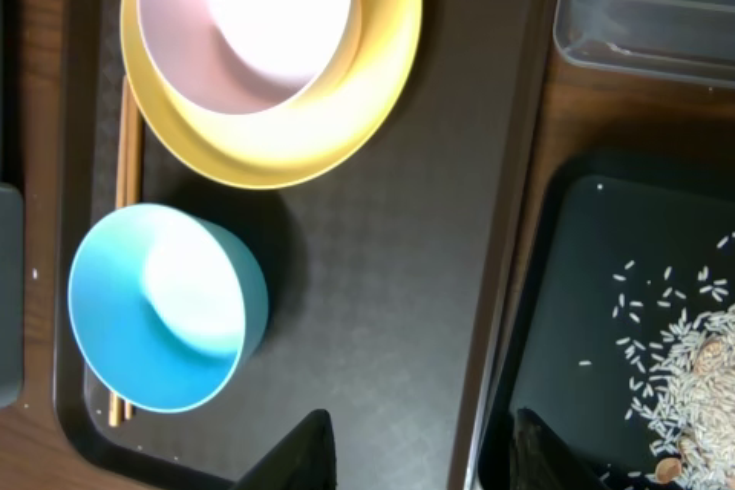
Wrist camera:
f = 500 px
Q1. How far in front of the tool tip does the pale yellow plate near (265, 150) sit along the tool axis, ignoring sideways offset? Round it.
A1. 23 centimeters

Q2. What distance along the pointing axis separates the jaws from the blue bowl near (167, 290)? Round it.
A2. 22 centimeters

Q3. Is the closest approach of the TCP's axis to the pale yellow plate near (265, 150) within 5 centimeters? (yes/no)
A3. no

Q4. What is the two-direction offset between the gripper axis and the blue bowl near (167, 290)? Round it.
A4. left: 17 centimeters and down: 8 centimeters

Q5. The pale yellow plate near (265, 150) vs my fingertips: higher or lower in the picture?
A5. higher

